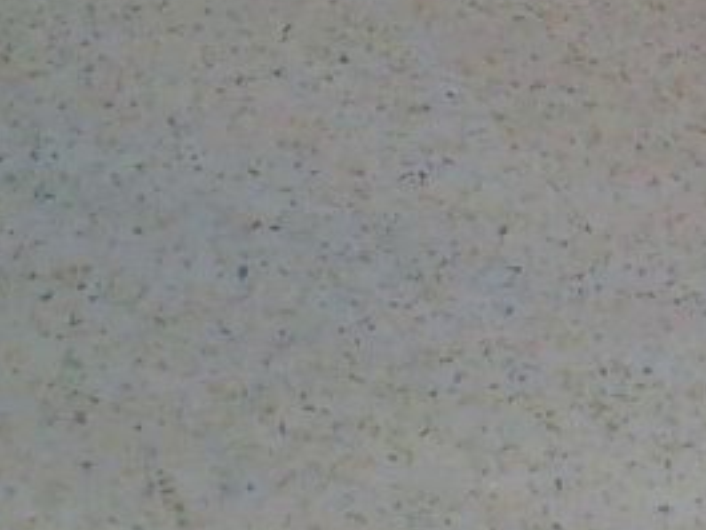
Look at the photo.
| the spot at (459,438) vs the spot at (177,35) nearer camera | The spot at (459,438) |
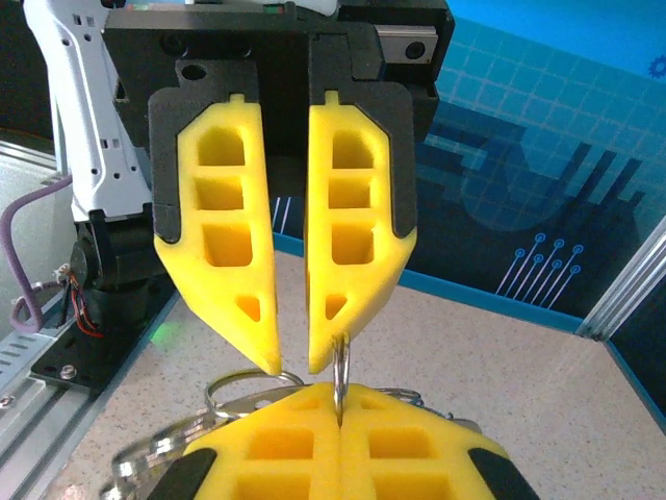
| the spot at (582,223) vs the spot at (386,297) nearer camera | The spot at (386,297) |
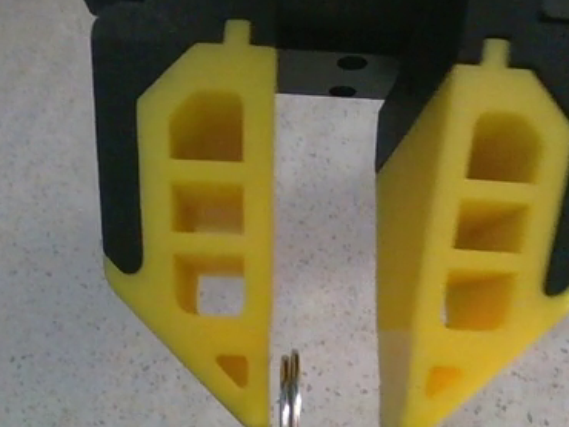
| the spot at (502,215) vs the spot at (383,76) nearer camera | The spot at (502,215) |
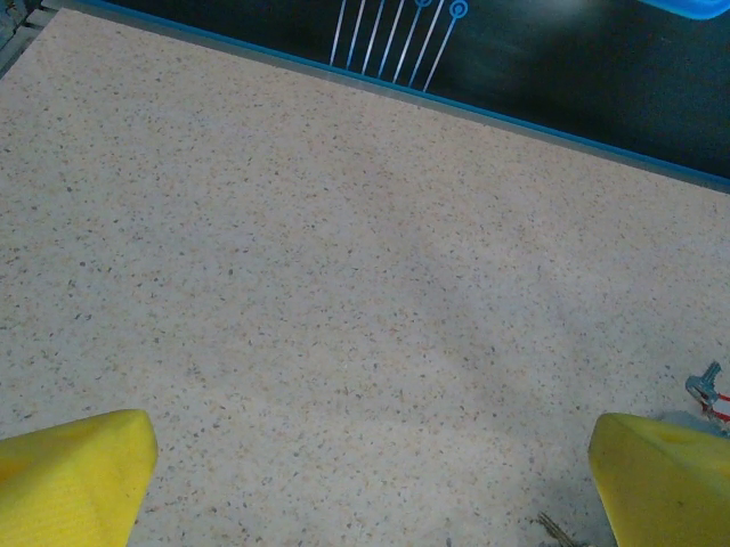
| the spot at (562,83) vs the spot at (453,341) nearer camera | The spot at (453,341) |
